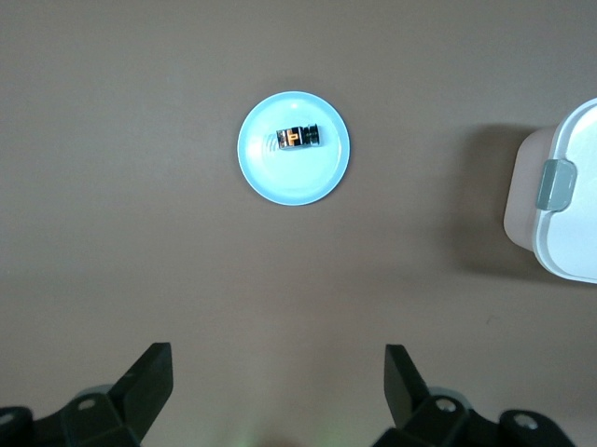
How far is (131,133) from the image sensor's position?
24.22 inches

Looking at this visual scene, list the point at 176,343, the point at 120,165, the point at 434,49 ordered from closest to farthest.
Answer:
the point at 434,49
the point at 120,165
the point at 176,343

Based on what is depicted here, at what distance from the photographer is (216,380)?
2.210ft

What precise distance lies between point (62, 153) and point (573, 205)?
0.788 metres

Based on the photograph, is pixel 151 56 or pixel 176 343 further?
pixel 176 343

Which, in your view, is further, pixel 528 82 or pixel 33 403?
pixel 33 403

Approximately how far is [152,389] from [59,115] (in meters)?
0.655

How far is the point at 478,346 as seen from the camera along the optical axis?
647 millimetres

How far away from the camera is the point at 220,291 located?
64.9 centimetres

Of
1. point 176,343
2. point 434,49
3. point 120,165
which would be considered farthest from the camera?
point 176,343

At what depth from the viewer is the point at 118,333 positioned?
668 millimetres

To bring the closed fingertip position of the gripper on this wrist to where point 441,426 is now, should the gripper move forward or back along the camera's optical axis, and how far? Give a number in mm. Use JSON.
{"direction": "back", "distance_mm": 70}

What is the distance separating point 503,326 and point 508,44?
1.563 feet

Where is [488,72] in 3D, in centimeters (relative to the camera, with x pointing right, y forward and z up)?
(30.3, 58.1, 25.2)

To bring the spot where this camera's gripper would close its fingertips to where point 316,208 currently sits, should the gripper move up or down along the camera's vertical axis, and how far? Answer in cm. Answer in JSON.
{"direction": "up", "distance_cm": 9.6}

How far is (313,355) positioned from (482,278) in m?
0.329

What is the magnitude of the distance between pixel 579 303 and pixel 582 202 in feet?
0.882

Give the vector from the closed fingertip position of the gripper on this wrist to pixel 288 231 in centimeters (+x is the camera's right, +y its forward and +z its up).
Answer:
(-1.2, 46.6, 5.5)

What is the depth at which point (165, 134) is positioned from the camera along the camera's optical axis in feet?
2.013

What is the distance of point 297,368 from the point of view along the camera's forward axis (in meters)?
0.665

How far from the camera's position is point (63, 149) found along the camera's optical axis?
62.3 cm

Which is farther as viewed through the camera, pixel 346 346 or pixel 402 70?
pixel 346 346

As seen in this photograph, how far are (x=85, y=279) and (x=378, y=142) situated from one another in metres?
0.576

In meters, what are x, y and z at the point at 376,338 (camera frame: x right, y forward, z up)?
(0.135, 0.651, -0.201)

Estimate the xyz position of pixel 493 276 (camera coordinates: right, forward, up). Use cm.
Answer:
(33.6, 62.8, -8.5)

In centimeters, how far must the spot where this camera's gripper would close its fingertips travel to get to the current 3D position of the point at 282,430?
61.3

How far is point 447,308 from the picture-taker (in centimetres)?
63.9
